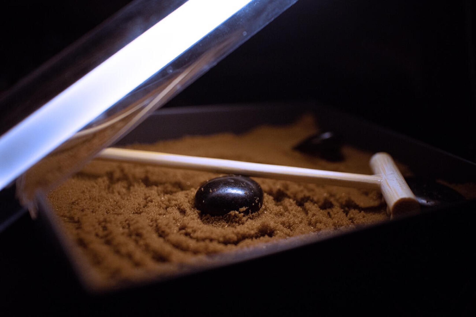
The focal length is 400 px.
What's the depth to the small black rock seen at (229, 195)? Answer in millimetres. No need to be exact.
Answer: The camera is 116 millimeters from the small black rock seen at (229, 195).
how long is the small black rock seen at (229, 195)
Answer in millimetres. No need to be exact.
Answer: I'd put the small black rock seen at (229, 195) at 20 millimeters.
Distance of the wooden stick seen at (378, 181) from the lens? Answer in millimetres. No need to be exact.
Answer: Around 125 millimeters.
